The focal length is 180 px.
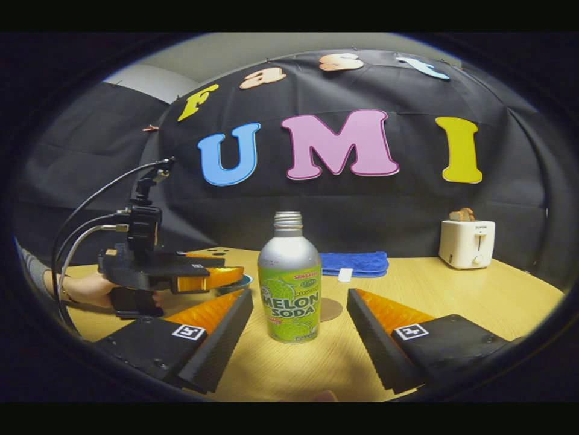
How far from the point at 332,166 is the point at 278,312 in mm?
495

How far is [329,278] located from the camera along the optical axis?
0.406 m

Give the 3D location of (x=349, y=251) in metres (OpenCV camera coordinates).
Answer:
(0.202, 0.128, 0.585)

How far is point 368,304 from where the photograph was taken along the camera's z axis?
0.108 meters

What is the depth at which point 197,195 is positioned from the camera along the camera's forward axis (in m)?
0.731

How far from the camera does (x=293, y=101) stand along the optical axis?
524 mm

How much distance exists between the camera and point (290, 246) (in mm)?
174

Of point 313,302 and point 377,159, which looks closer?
point 313,302

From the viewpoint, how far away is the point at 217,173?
66.2 cm

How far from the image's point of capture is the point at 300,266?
16.5cm

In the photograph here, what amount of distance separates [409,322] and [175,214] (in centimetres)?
88.1

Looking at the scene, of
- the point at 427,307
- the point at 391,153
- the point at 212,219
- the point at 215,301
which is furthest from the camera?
the point at 212,219

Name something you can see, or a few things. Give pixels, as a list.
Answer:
- water bottle (289, 283)

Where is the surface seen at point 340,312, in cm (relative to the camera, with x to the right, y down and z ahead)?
(7.9, 16.8, 24.1)

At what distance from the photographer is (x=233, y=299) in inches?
4.90

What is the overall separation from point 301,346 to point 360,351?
0.242ft

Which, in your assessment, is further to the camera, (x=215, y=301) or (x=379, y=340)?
(x=215, y=301)

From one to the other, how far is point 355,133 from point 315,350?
0.615m
